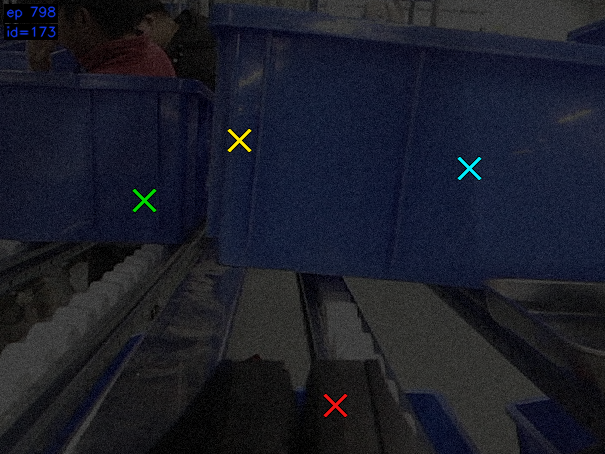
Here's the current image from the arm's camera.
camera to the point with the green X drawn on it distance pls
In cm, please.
Somewhere near 67.3 centimeters.
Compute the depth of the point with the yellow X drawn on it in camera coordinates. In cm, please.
Roughly 40.9 centimeters.
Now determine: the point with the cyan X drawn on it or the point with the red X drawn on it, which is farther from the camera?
The point with the cyan X drawn on it lies farther out.
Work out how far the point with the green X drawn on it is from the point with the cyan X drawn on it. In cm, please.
Estimated: 37.8 centimeters.
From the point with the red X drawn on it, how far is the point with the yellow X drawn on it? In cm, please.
Approximately 33.5 centimeters.
